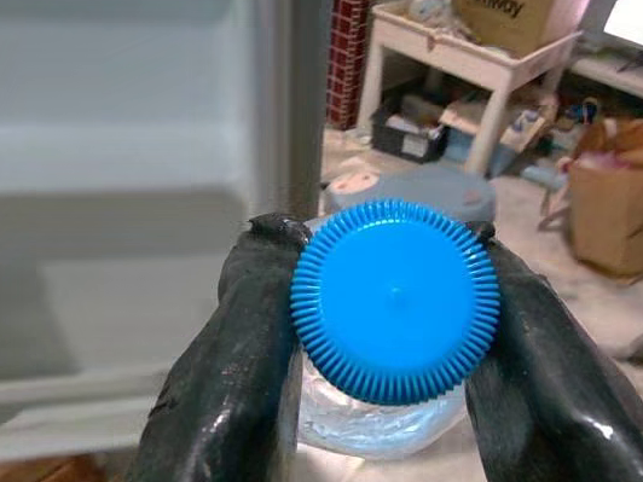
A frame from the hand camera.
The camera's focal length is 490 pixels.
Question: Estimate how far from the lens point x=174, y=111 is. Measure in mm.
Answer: Looks like 367 mm.

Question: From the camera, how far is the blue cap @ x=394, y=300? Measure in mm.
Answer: 71 mm from the camera.

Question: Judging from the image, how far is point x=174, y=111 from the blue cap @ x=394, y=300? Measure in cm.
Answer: About 33.7 cm.

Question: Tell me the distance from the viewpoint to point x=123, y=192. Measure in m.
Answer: Somewhere near 0.338 m.

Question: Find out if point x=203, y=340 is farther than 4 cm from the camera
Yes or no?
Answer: yes

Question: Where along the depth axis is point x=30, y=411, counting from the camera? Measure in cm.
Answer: It's roughly 52.3 cm from the lens.

